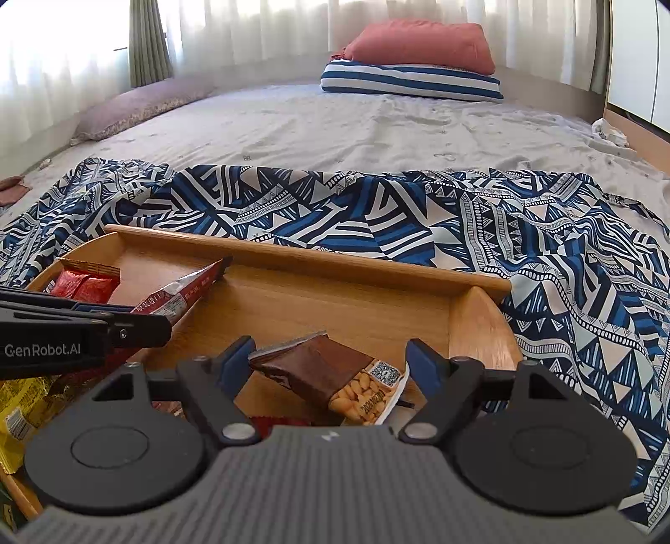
The spot at pixel (548, 345) lies at roughly six inches from the camera.
The depth of the spot at pixel (369, 297) is eight inches.
The direct distance between the spot at pixel (548, 345) and the spot at pixel (557, 60) works out to sixty inches.
The spot at pixel (125, 370) is at a depth of three inches.
In this photo, of the spot at pixel (557, 60) and the spot at pixel (84, 183), the one closer to the camera is the spot at pixel (84, 183).
